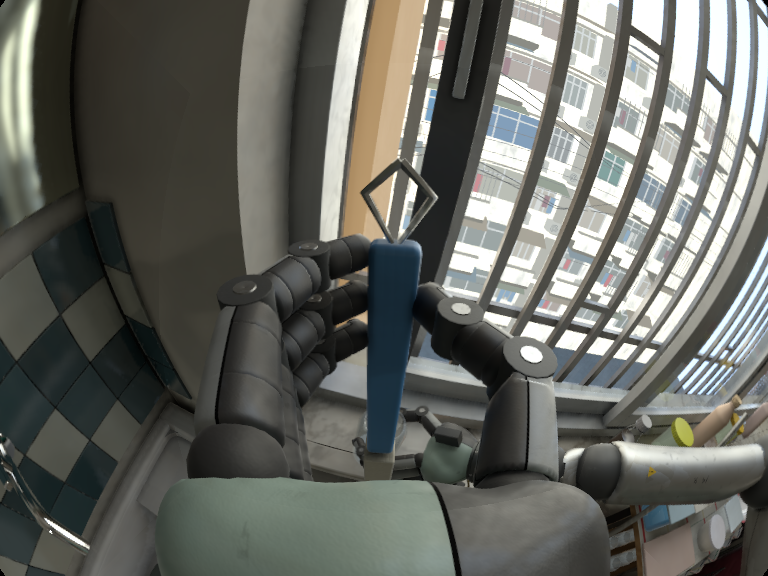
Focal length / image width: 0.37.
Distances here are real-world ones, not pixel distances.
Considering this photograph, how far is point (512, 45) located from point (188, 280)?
11.669 meters

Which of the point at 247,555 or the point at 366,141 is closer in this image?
the point at 247,555

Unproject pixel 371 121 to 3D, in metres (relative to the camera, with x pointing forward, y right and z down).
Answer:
(0.422, -0.021, -0.277)

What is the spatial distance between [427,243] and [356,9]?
28.4cm

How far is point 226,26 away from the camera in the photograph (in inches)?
4.77

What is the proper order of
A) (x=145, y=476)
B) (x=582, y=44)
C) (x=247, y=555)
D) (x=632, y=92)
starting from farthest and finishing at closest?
1. (x=632, y=92)
2. (x=582, y=44)
3. (x=145, y=476)
4. (x=247, y=555)

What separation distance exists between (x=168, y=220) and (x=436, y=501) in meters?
0.311

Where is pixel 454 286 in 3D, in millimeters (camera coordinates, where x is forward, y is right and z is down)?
(14240, 3571, -76)

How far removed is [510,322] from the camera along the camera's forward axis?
1471.6 cm

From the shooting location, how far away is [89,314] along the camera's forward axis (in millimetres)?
264

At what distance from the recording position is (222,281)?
0.256 metres

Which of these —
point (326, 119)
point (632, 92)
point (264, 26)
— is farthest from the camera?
point (632, 92)

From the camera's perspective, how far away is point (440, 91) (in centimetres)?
23.9

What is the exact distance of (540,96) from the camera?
28.070 feet

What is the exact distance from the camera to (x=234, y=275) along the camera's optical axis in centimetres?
24.9

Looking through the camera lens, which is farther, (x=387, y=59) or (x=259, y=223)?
(x=387, y=59)

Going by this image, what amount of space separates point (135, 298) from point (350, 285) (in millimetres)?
385

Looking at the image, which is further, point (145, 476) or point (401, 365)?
point (145, 476)

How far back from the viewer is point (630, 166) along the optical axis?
8.949m

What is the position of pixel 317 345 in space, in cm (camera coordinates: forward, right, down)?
(12.5, -3.0, 2.6)

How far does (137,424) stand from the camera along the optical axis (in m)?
0.369

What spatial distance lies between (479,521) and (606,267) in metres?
16.646

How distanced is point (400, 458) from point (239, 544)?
347 mm
